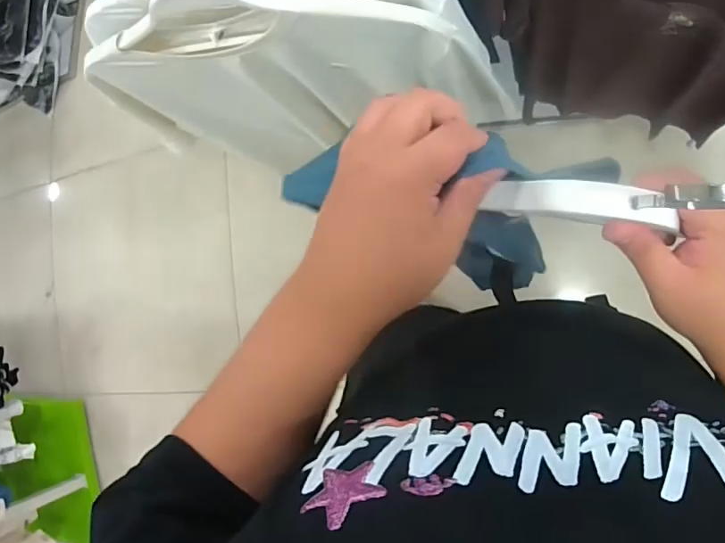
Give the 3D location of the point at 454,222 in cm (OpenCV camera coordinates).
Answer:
(5.0, -2.7, 29.9)

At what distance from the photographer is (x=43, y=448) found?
6.586ft

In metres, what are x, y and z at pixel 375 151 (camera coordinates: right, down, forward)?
(0.007, -0.066, 0.299)

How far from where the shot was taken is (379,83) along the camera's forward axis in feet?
2.215

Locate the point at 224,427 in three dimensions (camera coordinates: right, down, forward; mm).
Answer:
(-86, 94, 320)

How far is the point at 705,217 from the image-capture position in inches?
10.96

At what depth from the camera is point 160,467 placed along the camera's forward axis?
0.336 metres

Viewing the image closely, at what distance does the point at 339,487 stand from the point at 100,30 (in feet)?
2.054

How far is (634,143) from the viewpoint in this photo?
4.650 ft

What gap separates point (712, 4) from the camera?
527 mm

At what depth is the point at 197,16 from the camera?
23.75 inches

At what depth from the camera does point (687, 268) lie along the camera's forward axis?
11.19 inches

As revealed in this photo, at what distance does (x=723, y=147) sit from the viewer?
1346mm
